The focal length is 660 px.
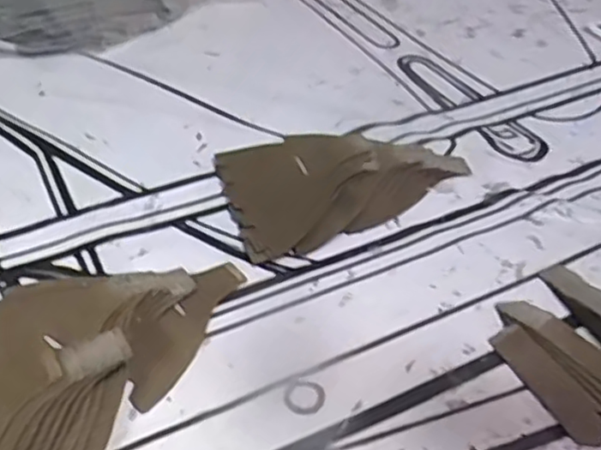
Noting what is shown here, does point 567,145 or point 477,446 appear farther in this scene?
point 567,145

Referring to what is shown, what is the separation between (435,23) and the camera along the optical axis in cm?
82.4

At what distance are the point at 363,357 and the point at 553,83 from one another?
418mm

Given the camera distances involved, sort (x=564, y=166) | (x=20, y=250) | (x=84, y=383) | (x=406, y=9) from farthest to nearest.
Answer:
(x=406, y=9) → (x=564, y=166) → (x=20, y=250) → (x=84, y=383)

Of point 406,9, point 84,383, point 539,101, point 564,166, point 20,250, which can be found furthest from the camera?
point 406,9

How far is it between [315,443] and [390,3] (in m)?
0.600

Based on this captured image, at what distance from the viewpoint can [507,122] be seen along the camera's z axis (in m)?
0.703

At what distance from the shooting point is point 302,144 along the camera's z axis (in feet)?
2.076

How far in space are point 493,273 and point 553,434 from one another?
0.495 ft

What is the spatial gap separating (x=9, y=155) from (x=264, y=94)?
0.278 m

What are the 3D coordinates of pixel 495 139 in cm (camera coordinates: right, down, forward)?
(19.9, -8.7, 68.1)

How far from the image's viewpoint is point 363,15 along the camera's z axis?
0.854 meters

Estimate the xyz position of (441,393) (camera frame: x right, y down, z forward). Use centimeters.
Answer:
(10.5, 12.6, 48.9)

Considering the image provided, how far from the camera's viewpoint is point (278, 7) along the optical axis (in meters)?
0.874

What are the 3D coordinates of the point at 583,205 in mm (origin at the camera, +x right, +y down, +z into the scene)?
(265, -18, 624)

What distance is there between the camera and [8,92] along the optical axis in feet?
2.399

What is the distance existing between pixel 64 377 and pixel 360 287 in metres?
0.245

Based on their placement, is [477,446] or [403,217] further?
[403,217]

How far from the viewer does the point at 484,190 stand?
2.077 feet

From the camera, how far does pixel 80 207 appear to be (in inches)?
24.24

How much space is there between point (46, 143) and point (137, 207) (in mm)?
139

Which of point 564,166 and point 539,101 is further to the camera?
point 539,101

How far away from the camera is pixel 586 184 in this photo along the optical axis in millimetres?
646
